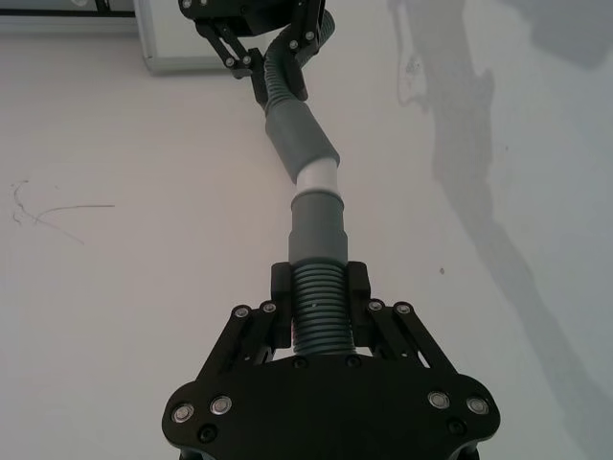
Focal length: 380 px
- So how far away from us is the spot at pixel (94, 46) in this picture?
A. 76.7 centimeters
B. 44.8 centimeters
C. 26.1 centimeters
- A.
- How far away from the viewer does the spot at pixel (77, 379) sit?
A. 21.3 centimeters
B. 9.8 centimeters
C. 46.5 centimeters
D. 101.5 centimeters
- C.
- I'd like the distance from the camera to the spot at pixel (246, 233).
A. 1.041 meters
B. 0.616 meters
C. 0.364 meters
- B.
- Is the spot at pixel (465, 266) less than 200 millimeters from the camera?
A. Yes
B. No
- B.
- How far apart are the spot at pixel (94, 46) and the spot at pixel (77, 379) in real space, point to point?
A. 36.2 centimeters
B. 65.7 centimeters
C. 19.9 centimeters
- B.
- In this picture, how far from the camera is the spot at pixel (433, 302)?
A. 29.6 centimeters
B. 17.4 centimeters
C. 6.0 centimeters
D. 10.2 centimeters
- A.
